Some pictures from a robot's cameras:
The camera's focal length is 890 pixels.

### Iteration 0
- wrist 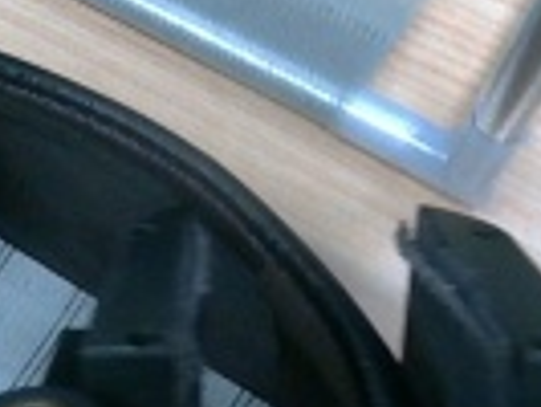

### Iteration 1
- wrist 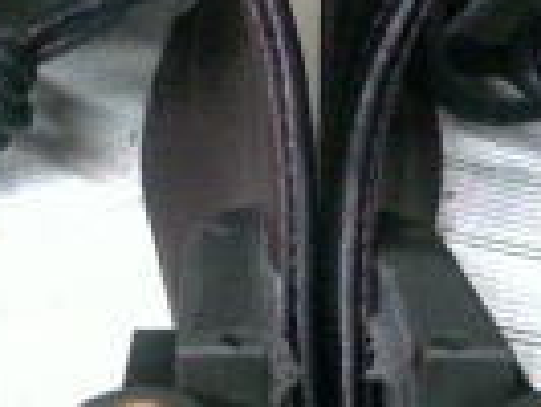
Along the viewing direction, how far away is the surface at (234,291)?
92 mm.
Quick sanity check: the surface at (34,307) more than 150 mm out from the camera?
Yes.
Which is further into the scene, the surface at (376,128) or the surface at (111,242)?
The surface at (111,242).
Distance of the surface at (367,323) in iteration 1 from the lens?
95 mm.
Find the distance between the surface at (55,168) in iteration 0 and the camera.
154 mm.
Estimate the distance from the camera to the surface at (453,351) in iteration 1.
81 mm.
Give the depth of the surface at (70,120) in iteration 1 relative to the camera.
211 mm.
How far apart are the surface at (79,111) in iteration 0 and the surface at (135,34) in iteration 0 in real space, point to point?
75 mm.
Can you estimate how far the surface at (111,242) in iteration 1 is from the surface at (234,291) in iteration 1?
117 mm.
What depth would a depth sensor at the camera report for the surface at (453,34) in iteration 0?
206 mm.
